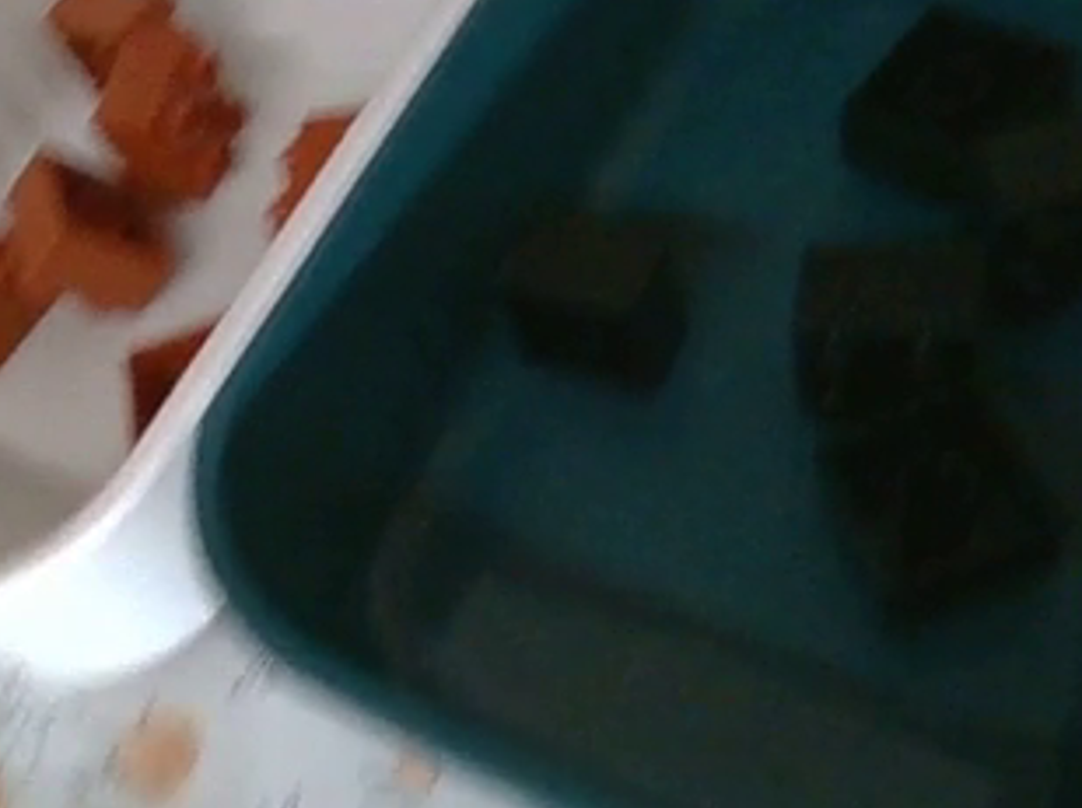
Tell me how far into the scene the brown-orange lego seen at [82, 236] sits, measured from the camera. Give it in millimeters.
about 318 millimeters

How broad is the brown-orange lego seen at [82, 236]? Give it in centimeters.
about 3.6 centimeters

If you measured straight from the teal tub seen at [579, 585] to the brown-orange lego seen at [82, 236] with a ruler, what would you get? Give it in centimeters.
about 14.2 centimeters

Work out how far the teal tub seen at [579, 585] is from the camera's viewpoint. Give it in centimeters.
about 27.5 centimeters

